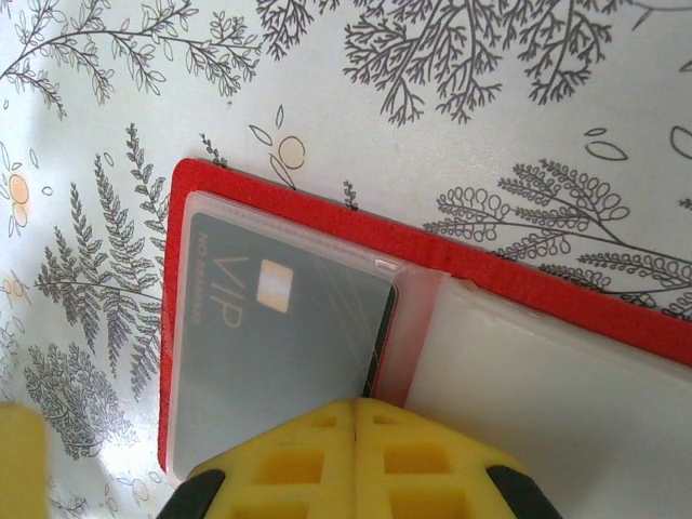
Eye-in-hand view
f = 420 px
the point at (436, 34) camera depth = 7.6 cm
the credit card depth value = 10.0 cm
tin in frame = false
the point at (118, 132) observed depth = 12.3 cm
